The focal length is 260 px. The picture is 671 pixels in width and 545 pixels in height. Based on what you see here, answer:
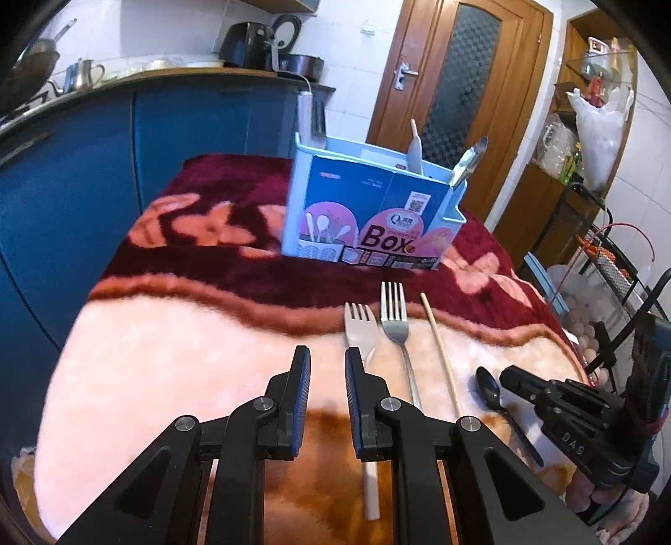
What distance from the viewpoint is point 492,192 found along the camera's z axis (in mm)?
1259

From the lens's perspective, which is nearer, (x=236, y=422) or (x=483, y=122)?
(x=236, y=422)

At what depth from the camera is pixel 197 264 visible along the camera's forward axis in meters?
0.22

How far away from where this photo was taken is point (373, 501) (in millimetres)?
107

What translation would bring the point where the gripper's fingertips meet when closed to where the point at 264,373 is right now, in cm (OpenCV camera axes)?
(-4.2, 2.2, 3.0)

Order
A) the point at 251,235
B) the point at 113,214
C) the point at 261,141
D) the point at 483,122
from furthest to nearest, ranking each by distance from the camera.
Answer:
1. the point at 483,122
2. the point at 261,141
3. the point at 113,214
4. the point at 251,235

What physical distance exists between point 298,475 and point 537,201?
4.313 ft

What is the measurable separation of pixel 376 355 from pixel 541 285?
567mm

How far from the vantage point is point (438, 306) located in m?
0.24

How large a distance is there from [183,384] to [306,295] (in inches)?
4.77

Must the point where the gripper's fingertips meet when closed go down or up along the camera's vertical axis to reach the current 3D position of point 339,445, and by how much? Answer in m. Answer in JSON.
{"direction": "down", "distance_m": 0.061}

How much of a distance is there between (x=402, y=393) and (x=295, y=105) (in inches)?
48.93

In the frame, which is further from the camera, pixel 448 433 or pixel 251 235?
pixel 251 235

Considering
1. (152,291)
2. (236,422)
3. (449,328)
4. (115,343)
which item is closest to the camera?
(236,422)

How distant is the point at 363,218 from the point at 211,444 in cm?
20.2

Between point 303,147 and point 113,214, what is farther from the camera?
point 113,214

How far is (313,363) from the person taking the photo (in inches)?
6.83

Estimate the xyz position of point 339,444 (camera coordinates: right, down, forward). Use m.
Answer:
(0.006, 0.095, 0.136)

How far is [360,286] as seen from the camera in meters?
0.24

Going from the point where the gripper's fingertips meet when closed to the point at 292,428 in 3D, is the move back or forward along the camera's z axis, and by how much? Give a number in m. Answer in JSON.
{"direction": "back", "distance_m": 0.060}

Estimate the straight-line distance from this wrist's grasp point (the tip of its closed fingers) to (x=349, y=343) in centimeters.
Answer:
5.7

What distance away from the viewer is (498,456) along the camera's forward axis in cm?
4.9

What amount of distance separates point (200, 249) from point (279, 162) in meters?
0.31

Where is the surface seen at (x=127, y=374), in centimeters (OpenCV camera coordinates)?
(-13.8, 6.0, 13.0)

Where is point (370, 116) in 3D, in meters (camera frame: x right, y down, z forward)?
(0.239, -0.991, 1.260)

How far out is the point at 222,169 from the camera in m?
0.39

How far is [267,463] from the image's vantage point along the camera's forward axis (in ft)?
0.39
